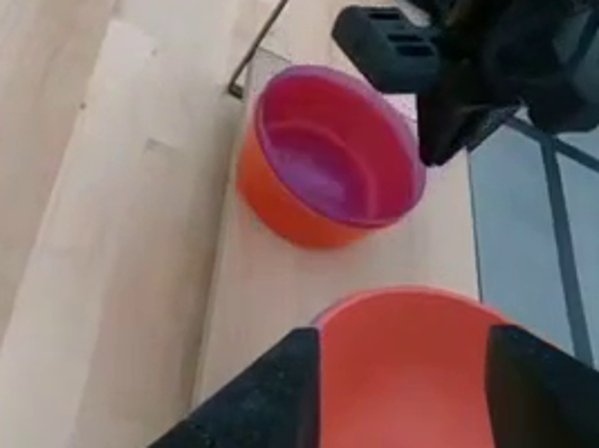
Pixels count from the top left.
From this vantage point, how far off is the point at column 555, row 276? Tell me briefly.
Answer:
2044mm from the camera.
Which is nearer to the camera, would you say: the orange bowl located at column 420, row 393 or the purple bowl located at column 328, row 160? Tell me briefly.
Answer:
The orange bowl.
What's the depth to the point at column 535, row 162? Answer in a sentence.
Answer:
The point at column 535, row 162 sits about 2301mm away.
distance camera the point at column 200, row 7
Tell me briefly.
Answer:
Approximately 598mm.
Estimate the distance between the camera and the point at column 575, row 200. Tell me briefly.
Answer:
Estimated at 2295mm.
